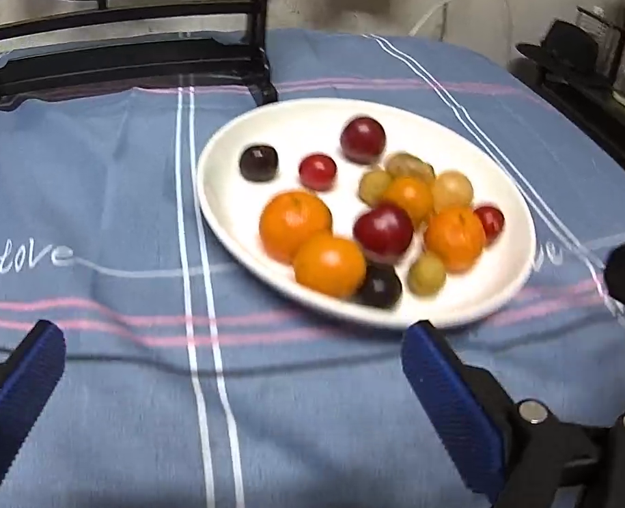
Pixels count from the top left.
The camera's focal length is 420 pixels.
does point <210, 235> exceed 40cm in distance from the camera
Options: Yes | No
No

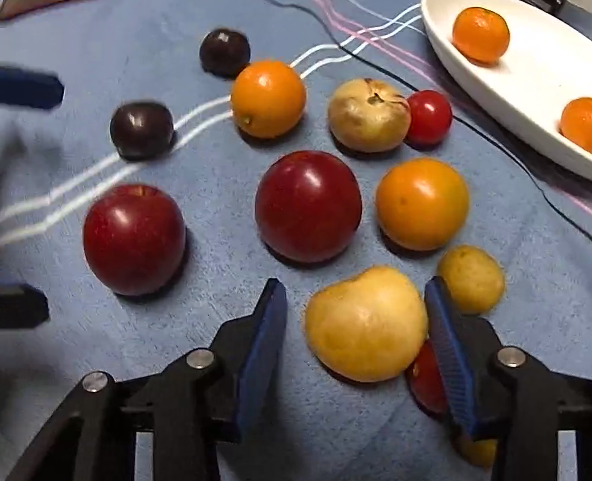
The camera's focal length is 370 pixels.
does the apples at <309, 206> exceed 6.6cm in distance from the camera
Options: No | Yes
Yes

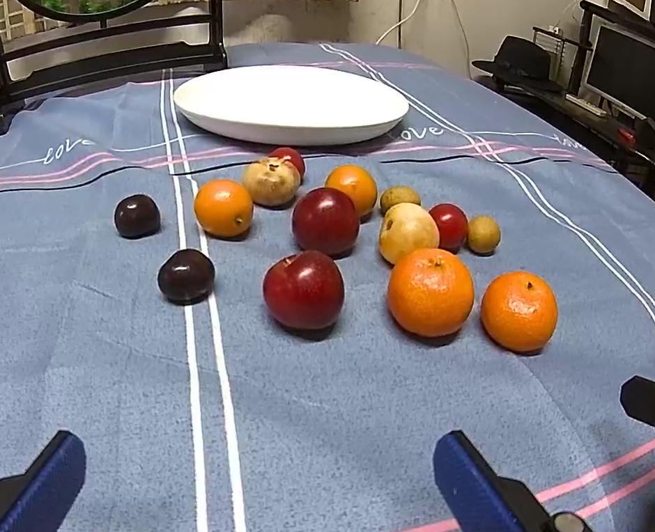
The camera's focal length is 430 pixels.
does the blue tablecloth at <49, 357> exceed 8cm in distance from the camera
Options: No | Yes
Yes

